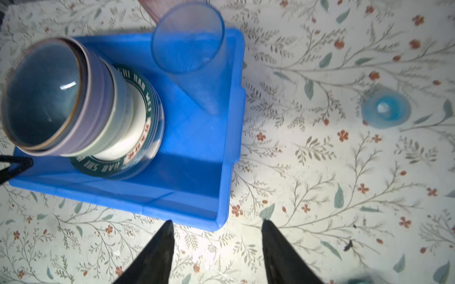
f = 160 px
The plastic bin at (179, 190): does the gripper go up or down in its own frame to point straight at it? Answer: Down.
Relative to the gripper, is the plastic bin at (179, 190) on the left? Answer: Yes.
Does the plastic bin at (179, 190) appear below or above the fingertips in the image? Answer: Above.
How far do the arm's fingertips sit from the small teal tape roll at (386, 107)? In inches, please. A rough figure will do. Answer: Approximately 12 inches.
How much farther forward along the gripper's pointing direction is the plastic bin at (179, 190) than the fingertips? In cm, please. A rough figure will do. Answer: Approximately 16 centimetres.
